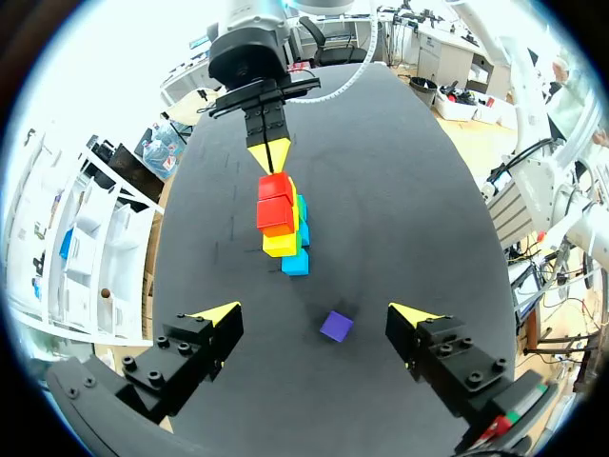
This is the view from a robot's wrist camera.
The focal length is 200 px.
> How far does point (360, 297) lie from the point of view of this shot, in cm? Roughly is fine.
Point (360, 297) has a depth from the camera of 26 centimetres.
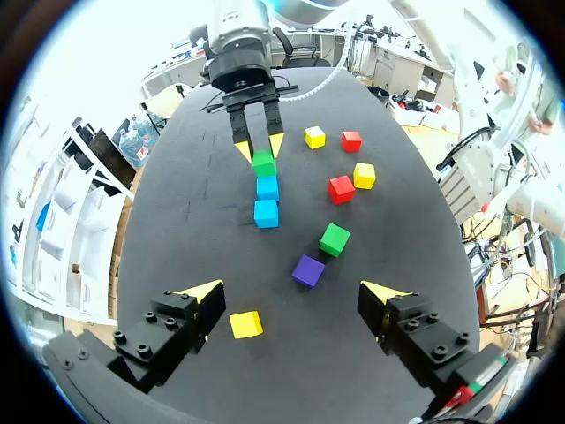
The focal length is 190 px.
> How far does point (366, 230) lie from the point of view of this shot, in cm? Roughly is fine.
Point (366, 230) has a depth from the camera of 26 centimetres.
